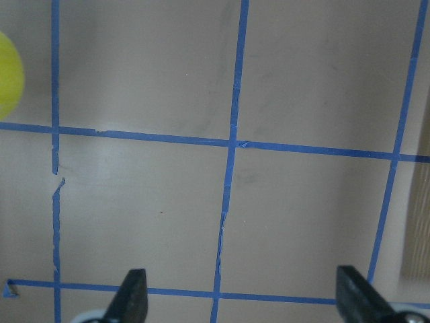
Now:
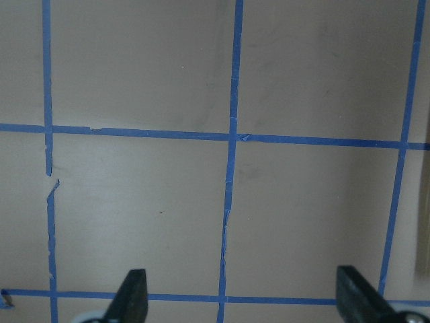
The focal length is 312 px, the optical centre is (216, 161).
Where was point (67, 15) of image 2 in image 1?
[75, 20]
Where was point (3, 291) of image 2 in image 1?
[9, 281]
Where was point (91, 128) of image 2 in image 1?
[96, 130]
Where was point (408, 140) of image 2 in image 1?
[400, 152]
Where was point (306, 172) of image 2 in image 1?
[301, 179]
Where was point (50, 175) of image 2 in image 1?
[55, 173]
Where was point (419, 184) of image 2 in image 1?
[409, 193]
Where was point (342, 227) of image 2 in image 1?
[333, 231]
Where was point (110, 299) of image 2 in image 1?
[110, 294]
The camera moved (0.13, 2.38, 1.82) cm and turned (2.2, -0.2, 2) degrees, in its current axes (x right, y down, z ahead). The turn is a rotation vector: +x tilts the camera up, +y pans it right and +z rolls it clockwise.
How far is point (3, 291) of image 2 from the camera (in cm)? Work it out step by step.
Same point in image 1: (9, 281)
Lens distortion: small
Without the rotation = (9, 281) rotated by (-2.2, 0.2, -2) degrees = (12, 302)
Disparity in y = 302 - 291 = 11 px
Pixels from centre = 302 - 161 = 141 px
Depth = (focal length * move down - pixels from centre * move ahead) / disparity = (312 * 2.38 - 141 * 1.82) / 11 = (742.56 - 256.62) / 11 = 485.94 / 11 = 44.2 cm
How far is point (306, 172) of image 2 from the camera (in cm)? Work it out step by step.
Same point in image 1: (301, 179)
Lens distortion: small
Without the rotation = (301, 179) rotated by (-2.2, 0.2, -2) degrees = (303, 188)
Disparity in y = 188 - 172 = 16 px
Pixels from centre = 188 - 161 = 27 px
Depth = (focal length * move down - pixels from centre * move ahead) / disparity = (312 * 2.38 - 27 * 1.82) / 16 = (742.56 - 49.14) / 16 = 693.42 / 16 = 43.3 cm
